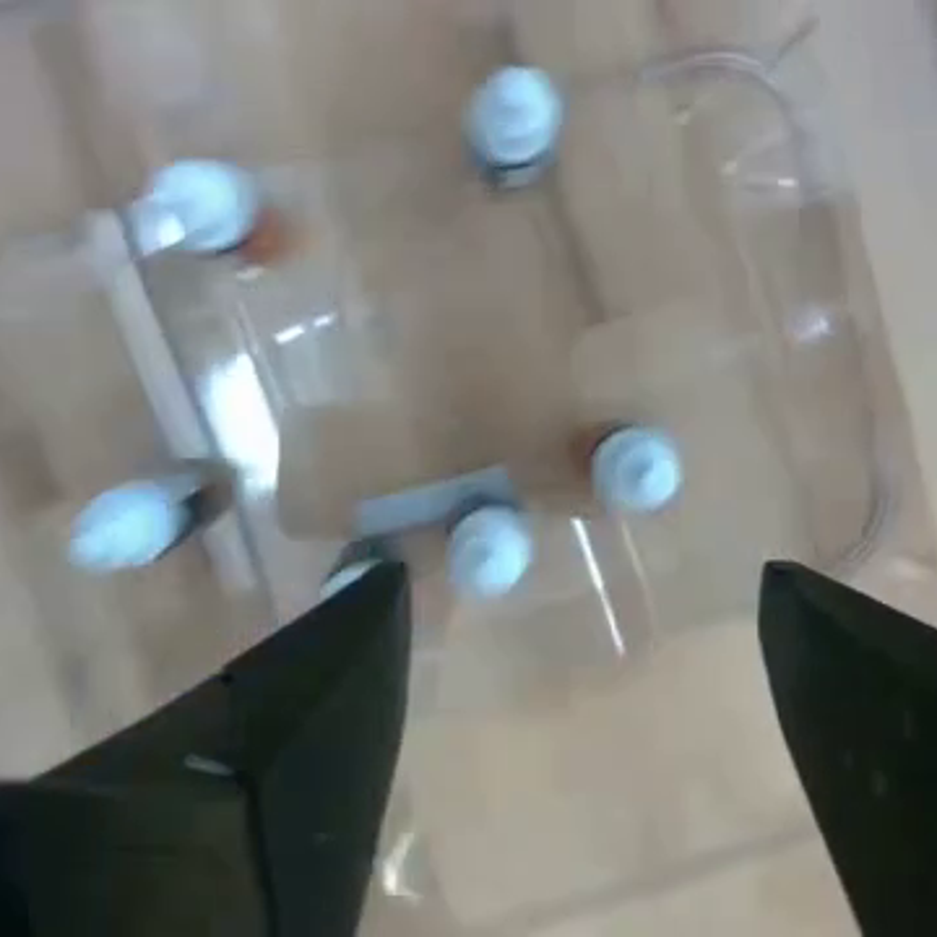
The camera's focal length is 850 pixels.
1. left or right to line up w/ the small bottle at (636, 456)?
right
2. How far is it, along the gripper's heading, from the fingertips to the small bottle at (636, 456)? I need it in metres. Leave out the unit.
0.080
